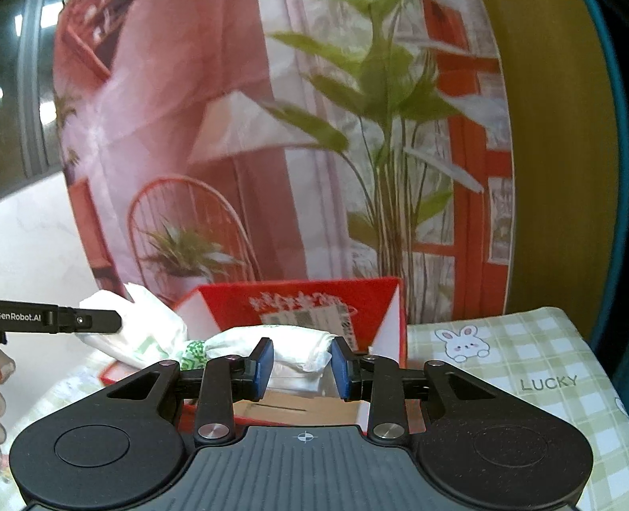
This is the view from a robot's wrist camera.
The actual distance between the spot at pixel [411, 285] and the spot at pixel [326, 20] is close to 49 cm.
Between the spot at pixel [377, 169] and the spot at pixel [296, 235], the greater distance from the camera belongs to the spot at pixel [296, 235].
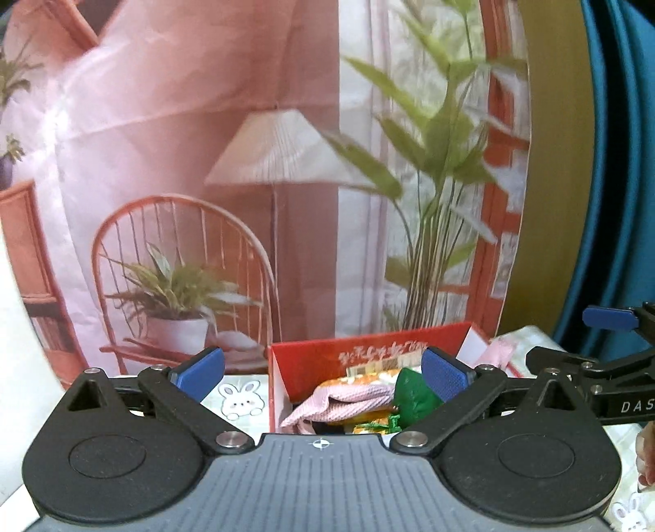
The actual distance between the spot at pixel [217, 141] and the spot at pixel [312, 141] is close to 16 cm.
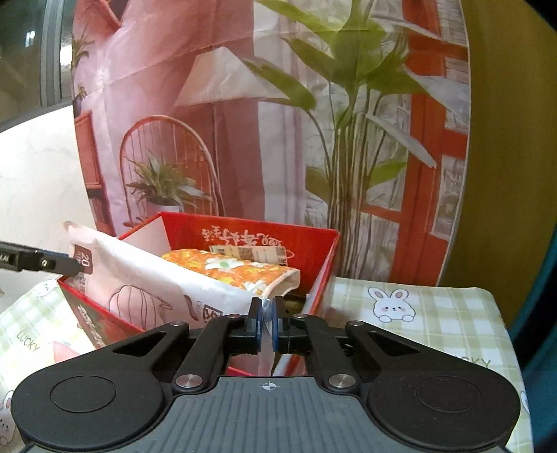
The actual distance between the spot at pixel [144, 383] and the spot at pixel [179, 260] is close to 33 cm.
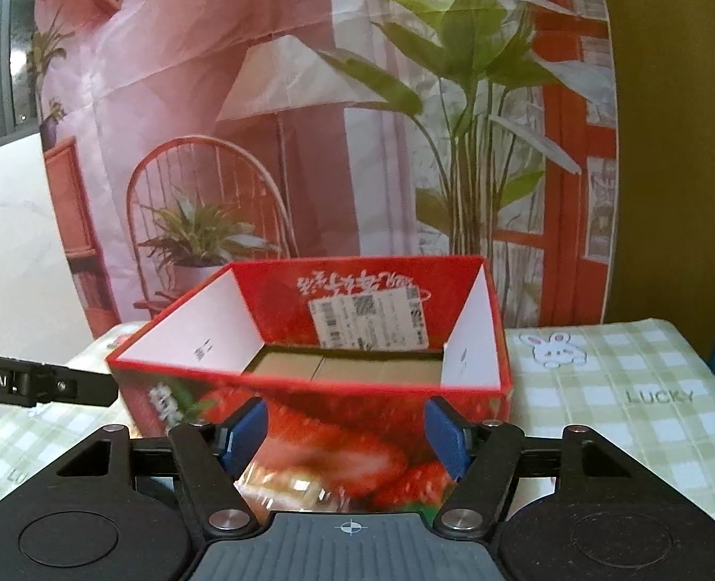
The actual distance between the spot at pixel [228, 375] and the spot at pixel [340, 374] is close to 22 cm.
